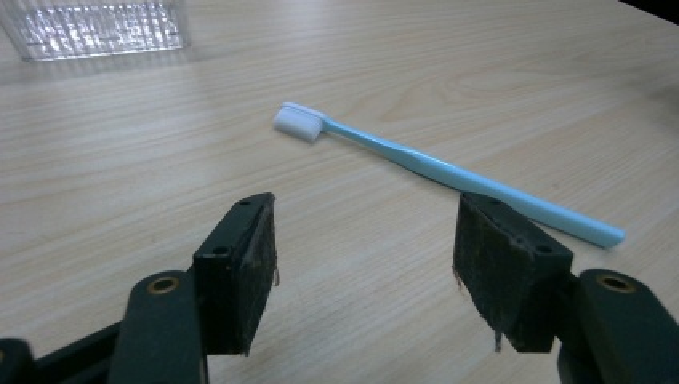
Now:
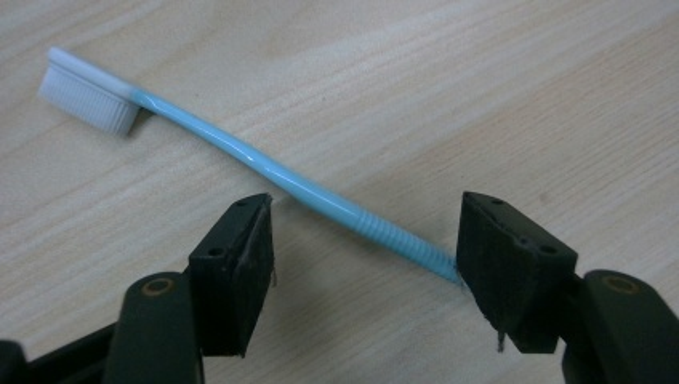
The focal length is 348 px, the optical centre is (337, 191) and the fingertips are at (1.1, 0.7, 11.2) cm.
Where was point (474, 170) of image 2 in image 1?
[506, 171]
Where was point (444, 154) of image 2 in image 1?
[486, 164]
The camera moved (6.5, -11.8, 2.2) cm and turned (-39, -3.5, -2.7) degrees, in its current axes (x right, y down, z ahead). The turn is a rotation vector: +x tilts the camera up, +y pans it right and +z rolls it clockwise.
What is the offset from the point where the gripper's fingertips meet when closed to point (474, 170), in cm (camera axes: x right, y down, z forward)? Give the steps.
Same point in image 1: (506, 171)
Lens distortion: small
With the camera's turn undone = (506, 171) rotated by (39, 3.5, 2.7) degrees = (607, -119)
Parallax in y = -119 - 170 = -289 px
Pixels from centre = -119 - 191 = -310 px
Depth = (focal length * move down - pixels from centre * move ahead) / parallax = (348 * (-11.8) - (-310) * 2.2) / (-289) = (-4106.4 - (-682)) / (-289) = -3424.4 / (-289) = 11.8 cm
Right of the camera = (x - centre x) * depth / focal length = (474 - 337) * 11.8 / 348 = 4.6 cm
Down from the camera = (y - centre y) * depth / focal length = (170 - 191) * 11.8 / 348 = -0.7 cm
Offset = (right, down, depth) - fingertips = (4.6, -0.7, 11.8) - (1.1, 0.7, 11.2) = (3.5, -1.4, 0.6) cm
Between the fingers? maybe
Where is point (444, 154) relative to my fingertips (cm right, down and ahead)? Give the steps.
Same point in image 1: (486, 164)
Lens distortion: small
With the camera's turn undone = (486, 164) rotated by (39, 3.5, 2.7) degrees = (583, -133)
Parallax in y = -133 - 154 = -287 px
Pixels from centre = -133 - 191 = -324 px
Depth = (focal length * move down - pixels from centre * move ahead) / parallax = (348 * (-11.8) - (-324) * 2.2) / (-287) = (-4106.4 - (-712.8)) / (-287) = -3393.6 / (-287) = 11.8 cm
Right of the camera = (x - centre x) * depth / focal length = (444 - 337) * 11.8 / 348 = 3.6 cm
Down from the camera = (y - centre y) * depth / focal length = (154 - 191) * 11.8 / 348 = -1.3 cm
Offset = (right, down, depth) - fingertips = (3.6, -1.3, 11.8) - (1.1, 0.7, 11.2) = (2.5, -2.0, 0.6) cm
Between the fingers? maybe
